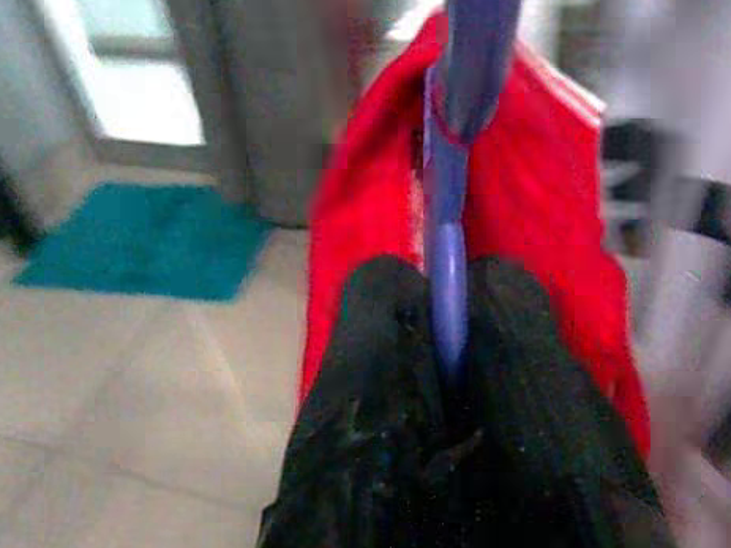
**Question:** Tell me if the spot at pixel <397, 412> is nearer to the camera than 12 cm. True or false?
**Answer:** true

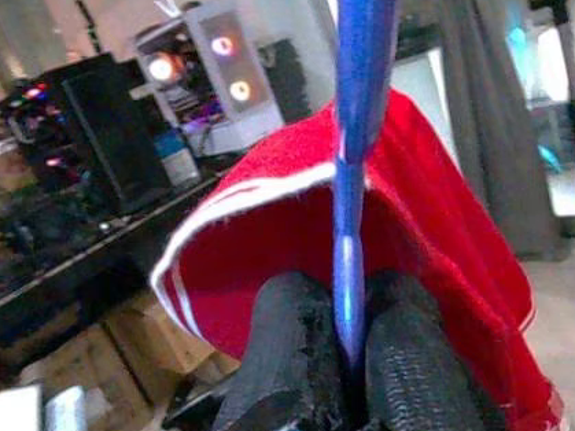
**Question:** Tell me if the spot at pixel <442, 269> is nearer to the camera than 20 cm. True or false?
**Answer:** true

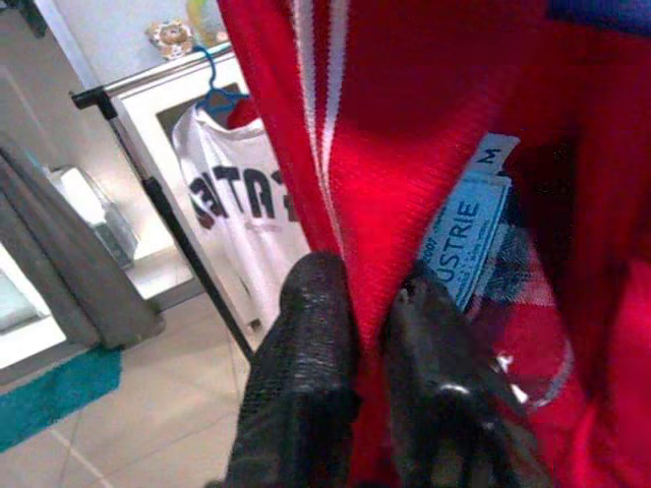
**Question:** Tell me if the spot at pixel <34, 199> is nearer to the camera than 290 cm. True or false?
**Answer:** true

